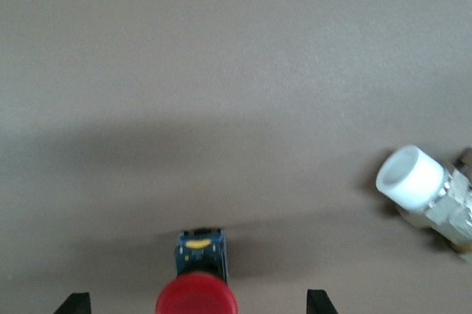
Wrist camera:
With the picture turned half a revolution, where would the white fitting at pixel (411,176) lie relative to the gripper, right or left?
left

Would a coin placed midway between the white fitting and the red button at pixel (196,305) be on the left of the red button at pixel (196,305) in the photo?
no

